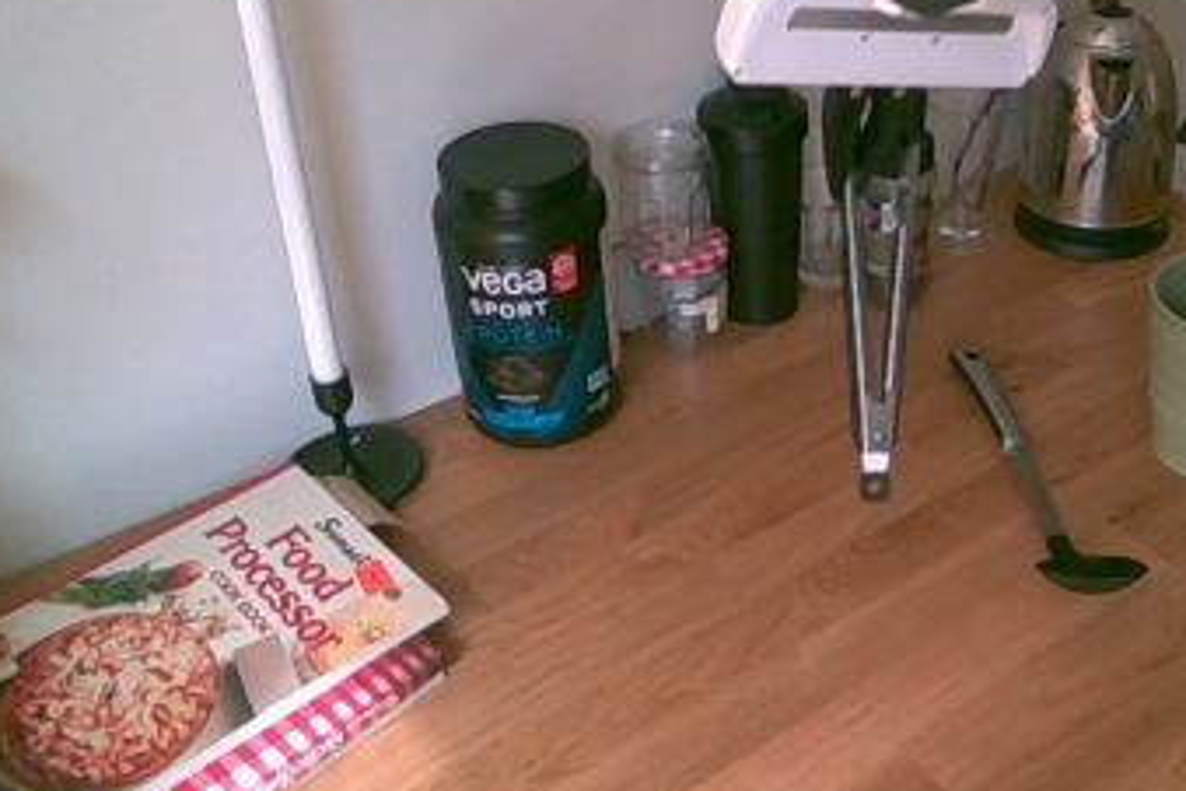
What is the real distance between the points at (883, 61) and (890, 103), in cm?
4.0
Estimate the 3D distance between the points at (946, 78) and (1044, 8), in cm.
7.1
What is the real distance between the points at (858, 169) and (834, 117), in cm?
4.3
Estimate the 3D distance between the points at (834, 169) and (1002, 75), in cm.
11.9
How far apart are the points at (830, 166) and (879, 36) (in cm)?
10.9
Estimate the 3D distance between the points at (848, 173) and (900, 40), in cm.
10.7
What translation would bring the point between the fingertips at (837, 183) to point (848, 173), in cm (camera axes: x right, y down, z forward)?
0.6, -0.6, -2.1
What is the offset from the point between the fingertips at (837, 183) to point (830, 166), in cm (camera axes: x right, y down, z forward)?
-0.5, -1.0, -2.0
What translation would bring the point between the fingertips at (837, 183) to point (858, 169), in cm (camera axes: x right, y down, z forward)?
1.2, -0.8, -2.1
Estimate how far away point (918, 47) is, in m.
0.817
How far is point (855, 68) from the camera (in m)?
0.816
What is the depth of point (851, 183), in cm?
89.1
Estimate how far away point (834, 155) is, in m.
0.872
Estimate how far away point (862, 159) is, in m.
0.878
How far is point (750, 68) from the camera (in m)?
0.797
